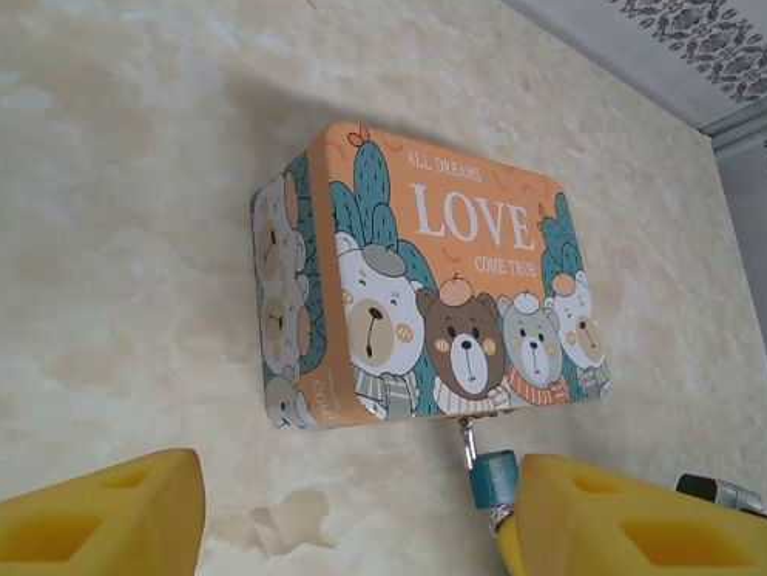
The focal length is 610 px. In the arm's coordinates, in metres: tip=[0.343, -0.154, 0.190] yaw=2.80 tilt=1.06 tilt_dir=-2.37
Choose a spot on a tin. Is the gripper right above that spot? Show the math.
Tin: at (428, 272)
Spot straight below the gripper: (61, 516)
Offset right in the picture ≈ 0.113 m
Offset up in the picture ≈ 0.102 m
Picture right, in the arm's axes = (cos(yaw), sin(yaw)) = (cos(2.80), sin(2.80)) = (-0.942, 0.335)
Picture up, in the arm's axes = (-sin(yaw), cos(yaw)) = (-0.335, -0.942)
Move = offset right × picture right + offset up × picture up = 0.113 × (-0.942, 0.335) + 0.102 × (-0.335, -0.942) = (-0.141, -0.058) m
New position = tip + move = (0.343, -0.154) + (-0.141, -0.058) = (0.202, -0.212) m
Length of the move = √((-0.141)² + (-0.058)²) = 0.152 m
Lined up (within 0.02 m)? 0.152 ≥ 0.02, so no
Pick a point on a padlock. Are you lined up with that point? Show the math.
Padlock: at (494, 477)
Spot straight below the gripper: (61, 516)
Offset right in the picture ≈ 0.191 m
Offset up in the picture ≈ 0.023 m
Picture right, in the arm's axes = (cos(yaw), sin(yaw)) = (cos(2.80), sin(2.80)) = (-0.942, 0.335)
Picture up, in the arm's axes = (-sin(yaw), cos(yaw)) = (-0.335, -0.942)
Move = offset right × picture right + offset up × picture up = 0.191 × (-0.942, 0.335) + 0.023 × (-0.335, -0.942) = (-0.188, 0.042) m
New position = tip + move = (0.343, -0.154) + (-0.188, 0.042) = (0.155, -0.112) m
Length of the move = √((-0.188)² + 0.042²) = 0.193 m
Lined up (within 0.02 m)? 0.193 ≥ 0.02, so no
